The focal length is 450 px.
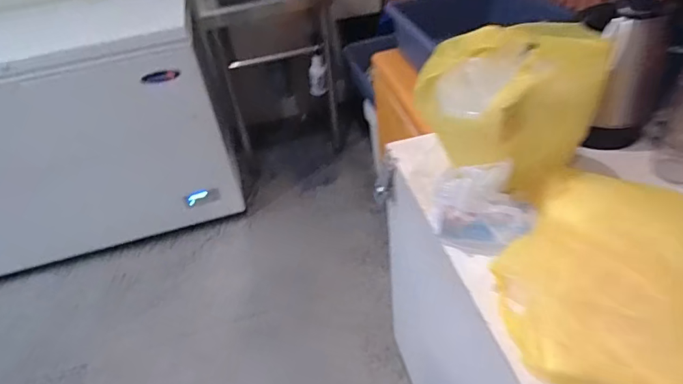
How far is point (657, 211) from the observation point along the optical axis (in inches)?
22.76

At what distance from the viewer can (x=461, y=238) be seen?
2.244 ft

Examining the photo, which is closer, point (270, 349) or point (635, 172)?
point (635, 172)

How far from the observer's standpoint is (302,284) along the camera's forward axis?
5.193 ft

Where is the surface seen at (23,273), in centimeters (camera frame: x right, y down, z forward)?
(-123.9, 31.9, 176.6)

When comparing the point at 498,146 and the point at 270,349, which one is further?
the point at 270,349

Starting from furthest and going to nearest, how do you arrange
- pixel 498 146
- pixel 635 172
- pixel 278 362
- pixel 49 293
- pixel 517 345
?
pixel 49 293 → pixel 278 362 → pixel 635 172 → pixel 498 146 → pixel 517 345

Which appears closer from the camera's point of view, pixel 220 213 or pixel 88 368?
pixel 88 368

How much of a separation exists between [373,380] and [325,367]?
162mm

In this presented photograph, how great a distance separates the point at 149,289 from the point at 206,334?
12.77 inches

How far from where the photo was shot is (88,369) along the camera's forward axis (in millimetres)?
1489

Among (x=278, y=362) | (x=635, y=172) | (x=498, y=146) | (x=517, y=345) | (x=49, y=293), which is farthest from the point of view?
(x=49, y=293)

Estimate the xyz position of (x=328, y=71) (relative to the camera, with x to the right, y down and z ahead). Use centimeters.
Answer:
(-5.2, -49.4, 185.3)

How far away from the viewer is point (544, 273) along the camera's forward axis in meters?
0.594

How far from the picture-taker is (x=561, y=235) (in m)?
0.615

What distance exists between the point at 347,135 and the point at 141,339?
4.078 feet

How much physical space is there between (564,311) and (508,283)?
7.4 centimetres

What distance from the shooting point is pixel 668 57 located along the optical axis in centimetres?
75.2

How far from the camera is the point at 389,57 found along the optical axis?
130.4 cm

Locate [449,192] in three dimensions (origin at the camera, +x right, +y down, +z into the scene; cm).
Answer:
(15.5, 0.1, 65.0)

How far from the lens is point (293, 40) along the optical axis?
1799 mm

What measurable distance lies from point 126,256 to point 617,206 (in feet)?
5.753

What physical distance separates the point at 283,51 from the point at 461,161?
4.330 feet
